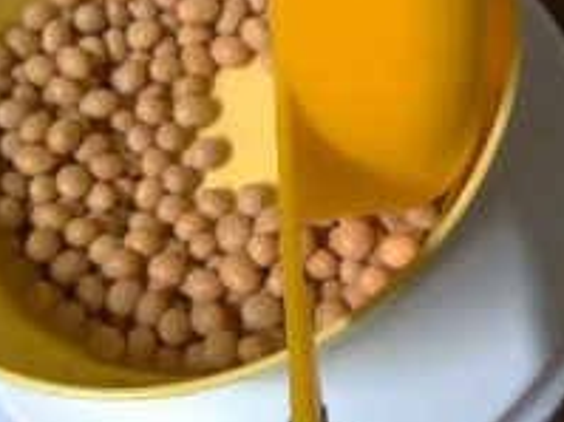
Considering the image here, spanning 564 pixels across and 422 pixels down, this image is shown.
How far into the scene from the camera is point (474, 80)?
0.131 m

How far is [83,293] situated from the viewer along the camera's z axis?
17.3 centimetres

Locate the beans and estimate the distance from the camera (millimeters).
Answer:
(120,145), 183 millimeters

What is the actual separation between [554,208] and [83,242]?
0.091 metres

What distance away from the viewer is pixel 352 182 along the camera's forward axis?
0.444 feet

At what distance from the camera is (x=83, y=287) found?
17.3 centimetres

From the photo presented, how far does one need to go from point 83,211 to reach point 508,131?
85 millimetres

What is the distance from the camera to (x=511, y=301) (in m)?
0.173

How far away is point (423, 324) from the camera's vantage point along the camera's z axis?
0.569 ft

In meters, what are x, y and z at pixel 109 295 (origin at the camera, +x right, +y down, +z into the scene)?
(-0.032, 0.016, 0.172)

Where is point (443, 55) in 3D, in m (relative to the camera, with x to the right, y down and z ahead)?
(0.023, -0.022, 0.128)

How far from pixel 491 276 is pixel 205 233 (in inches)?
2.16

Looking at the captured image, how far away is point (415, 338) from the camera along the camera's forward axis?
0.568ft

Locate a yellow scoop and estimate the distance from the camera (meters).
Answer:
(375, 4), 0.126 meters

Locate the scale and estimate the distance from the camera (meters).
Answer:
[537, 332], 0.172 meters

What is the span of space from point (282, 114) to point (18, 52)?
8.6 centimetres

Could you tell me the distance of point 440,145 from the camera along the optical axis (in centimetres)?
13.3
